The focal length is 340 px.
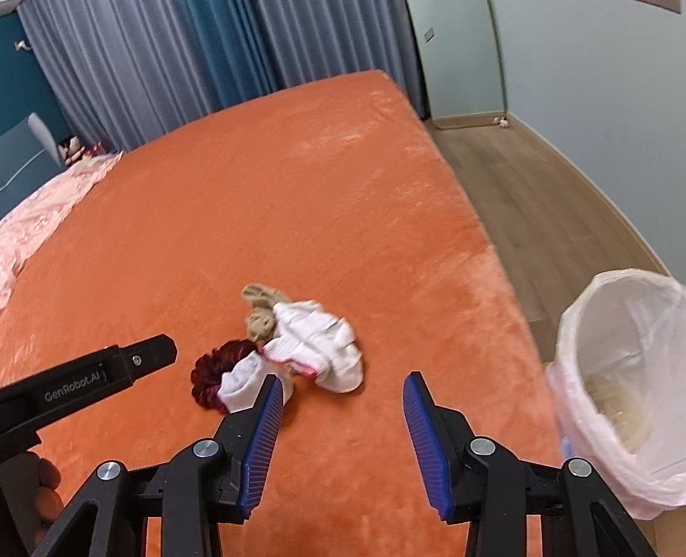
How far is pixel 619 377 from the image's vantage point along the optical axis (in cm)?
34.4

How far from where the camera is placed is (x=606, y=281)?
271mm

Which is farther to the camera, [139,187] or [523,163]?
[523,163]

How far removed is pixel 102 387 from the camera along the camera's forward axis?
106 millimetres

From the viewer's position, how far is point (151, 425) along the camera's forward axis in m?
0.31

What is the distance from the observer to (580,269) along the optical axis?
2.975 ft

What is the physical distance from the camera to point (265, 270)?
45.3cm

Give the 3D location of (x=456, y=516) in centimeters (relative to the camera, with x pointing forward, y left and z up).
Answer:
(6.0, -2.6, -5.4)

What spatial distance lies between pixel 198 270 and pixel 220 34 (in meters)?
1.75

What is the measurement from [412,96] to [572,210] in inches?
45.96

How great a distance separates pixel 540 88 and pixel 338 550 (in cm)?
186.8

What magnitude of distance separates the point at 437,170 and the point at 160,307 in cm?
50.6

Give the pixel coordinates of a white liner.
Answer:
(652, 392)

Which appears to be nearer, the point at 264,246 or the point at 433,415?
the point at 433,415

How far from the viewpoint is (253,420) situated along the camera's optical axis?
9.0 centimetres

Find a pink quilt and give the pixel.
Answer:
(41, 217)

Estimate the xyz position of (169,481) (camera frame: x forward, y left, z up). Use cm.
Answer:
(6.1, 4.1, -4.7)

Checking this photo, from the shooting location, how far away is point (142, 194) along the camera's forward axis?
876mm

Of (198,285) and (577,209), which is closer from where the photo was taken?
(198,285)

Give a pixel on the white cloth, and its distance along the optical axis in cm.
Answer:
[319,351], 29.0 cm
